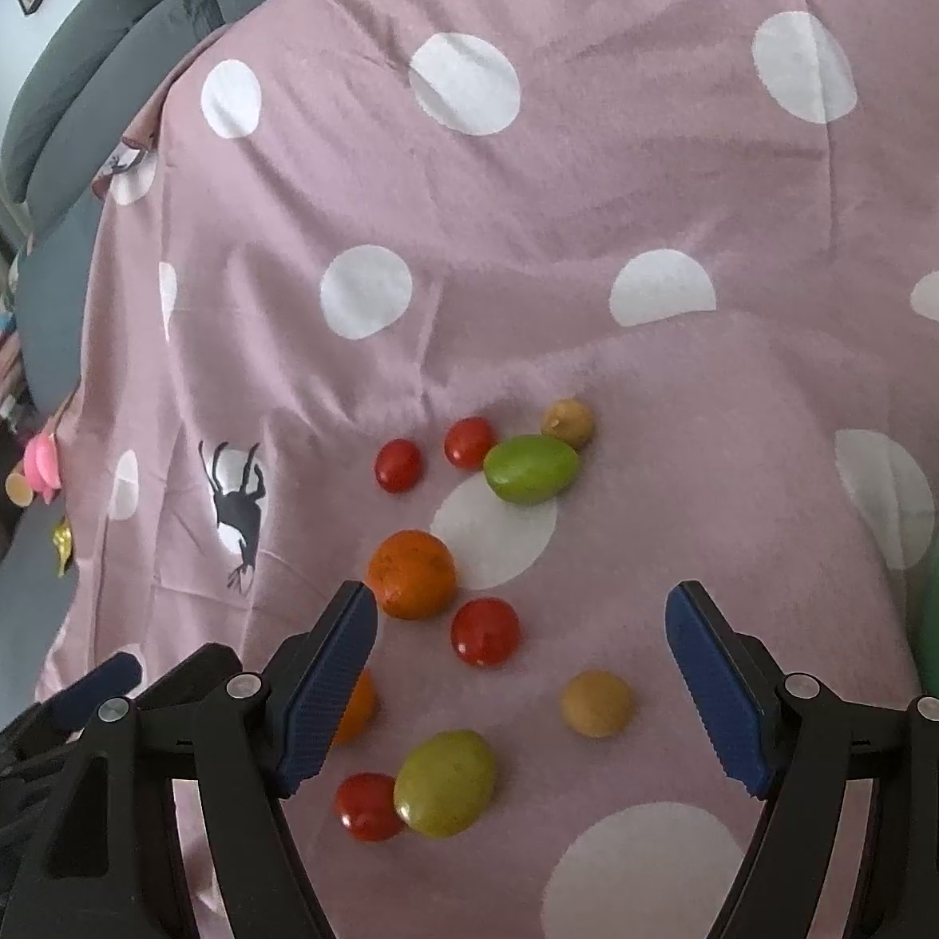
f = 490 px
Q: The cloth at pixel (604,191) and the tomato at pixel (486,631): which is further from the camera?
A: The cloth, by depth.
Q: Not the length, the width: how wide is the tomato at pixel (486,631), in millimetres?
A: 30 millimetres or so.
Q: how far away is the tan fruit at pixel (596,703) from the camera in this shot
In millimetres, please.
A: I'd estimate 155 millimetres.
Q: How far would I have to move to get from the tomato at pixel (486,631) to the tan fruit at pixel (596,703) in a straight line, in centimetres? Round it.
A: Around 5 centimetres, point to point.
